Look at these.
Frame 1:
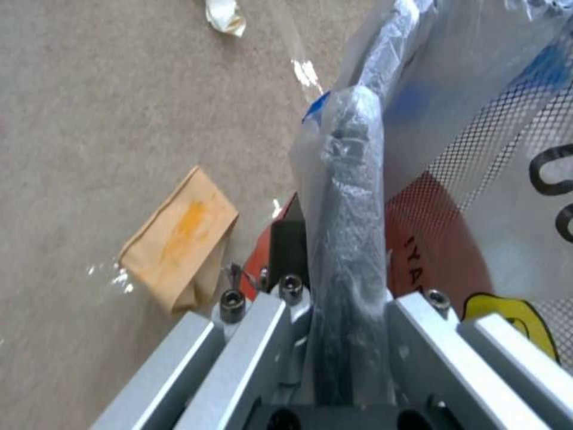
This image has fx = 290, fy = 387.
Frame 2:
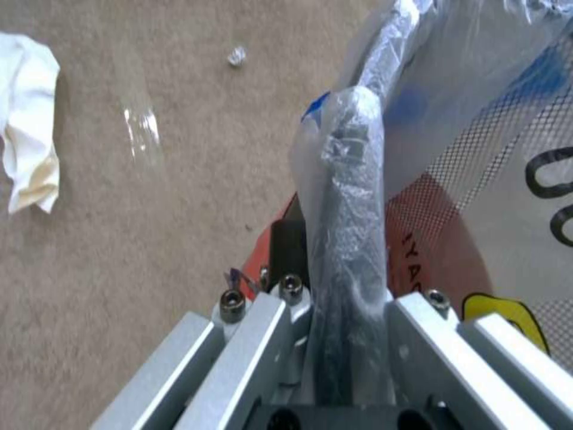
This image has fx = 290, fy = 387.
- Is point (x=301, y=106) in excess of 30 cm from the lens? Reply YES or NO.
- YES
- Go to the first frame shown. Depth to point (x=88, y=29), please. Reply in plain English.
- Looks like 50.7 cm.
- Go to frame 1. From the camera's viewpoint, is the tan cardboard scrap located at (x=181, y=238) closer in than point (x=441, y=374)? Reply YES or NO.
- NO
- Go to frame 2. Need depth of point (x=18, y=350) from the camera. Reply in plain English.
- 32.6 cm from the camera.
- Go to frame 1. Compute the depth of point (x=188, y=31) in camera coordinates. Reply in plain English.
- The camera is 56.0 cm from point (x=188, y=31).
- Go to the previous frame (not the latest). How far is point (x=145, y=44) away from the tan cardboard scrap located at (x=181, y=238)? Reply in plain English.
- approx 33.2 cm
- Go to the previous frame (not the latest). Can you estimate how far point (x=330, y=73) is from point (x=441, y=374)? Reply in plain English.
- 60.8 cm or so.
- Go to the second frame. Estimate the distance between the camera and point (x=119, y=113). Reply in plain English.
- That's 45.2 cm.
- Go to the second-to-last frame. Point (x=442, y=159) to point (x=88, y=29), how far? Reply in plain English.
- Straight line: 59.0 cm.
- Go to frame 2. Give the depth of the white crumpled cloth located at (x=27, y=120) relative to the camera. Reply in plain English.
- Around 37.7 cm.
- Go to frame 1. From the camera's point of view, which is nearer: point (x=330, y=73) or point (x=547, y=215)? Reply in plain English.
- Going with point (x=547, y=215).
